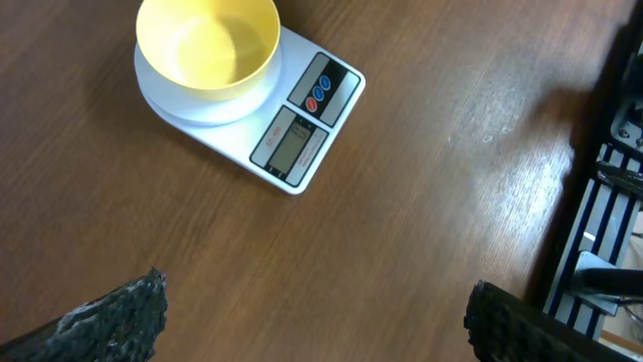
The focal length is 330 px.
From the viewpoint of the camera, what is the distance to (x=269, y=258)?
1.048 ft

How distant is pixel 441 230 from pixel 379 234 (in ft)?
0.219

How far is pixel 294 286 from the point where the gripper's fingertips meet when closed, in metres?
0.232

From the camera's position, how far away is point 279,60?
32.9 cm

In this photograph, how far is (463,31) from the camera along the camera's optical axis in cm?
39.6

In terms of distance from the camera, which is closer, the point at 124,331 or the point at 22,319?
the point at 124,331

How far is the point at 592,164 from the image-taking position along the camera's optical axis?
35.4 cm

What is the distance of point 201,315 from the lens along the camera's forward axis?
303mm

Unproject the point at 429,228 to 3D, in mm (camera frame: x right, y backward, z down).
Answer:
(112, -340, 49)

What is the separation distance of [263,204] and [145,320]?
247mm

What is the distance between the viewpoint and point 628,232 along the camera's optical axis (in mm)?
342

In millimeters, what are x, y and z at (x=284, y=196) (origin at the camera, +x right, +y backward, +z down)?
(-38, -334, 15)

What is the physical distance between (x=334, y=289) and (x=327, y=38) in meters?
0.277

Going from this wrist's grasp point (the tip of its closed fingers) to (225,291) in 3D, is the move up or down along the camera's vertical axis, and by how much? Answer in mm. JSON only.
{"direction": "down", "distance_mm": 70}

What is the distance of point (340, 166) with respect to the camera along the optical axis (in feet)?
1.134

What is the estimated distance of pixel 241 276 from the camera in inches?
12.35

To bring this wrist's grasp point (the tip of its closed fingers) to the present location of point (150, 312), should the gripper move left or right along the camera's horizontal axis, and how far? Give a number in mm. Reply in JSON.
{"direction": "left", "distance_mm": 45}

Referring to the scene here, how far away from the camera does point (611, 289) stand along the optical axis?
0.294 metres

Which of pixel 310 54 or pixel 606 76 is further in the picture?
pixel 606 76

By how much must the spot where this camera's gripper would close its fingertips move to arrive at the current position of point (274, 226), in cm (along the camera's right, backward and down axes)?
(-4.6, -23.1, 1.1)

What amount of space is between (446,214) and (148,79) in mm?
328

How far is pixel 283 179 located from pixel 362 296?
0.138m

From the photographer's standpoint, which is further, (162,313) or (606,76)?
(606,76)

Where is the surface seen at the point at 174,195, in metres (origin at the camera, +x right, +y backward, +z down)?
(-0.147, -0.325, 0.014)

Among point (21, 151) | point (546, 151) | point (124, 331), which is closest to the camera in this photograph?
point (124, 331)

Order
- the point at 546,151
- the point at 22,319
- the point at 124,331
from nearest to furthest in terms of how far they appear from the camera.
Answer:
the point at 124,331, the point at 22,319, the point at 546,151

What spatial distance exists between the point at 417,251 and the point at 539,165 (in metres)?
0.177
